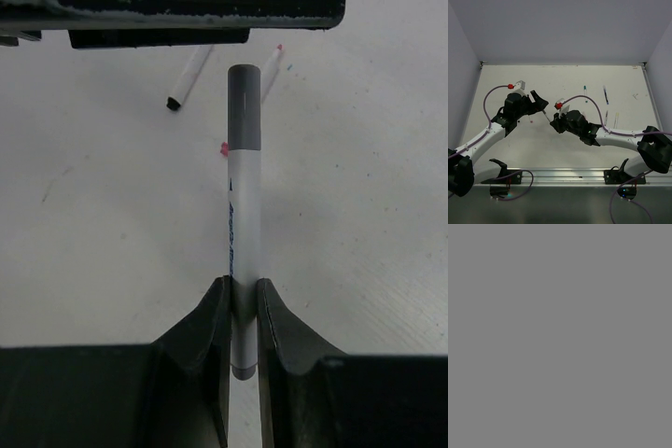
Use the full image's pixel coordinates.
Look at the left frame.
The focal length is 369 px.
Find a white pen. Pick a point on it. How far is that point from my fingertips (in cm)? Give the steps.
Where the fingertips would meet: pixel (243, 273), depth ~ 14.9 cm
White pen: pixel (243, 225), depth ~ 13.8 cm
Forward = object depth - fingertip depth = 13.8 - 14.9 = -1.1 cm
Right of the fingertips ~ 0.1 cm
Down from the fingertips ~ -2.0 cm
Straight-line distance = sqrt(forward**2 + right**2 + down**2) = sqrt((-1.1)**2 + 0.1**2 + (-2.0)**2) = 2.3 cm
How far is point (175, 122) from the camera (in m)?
0.33
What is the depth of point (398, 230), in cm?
25.5
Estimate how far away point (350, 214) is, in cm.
26.6
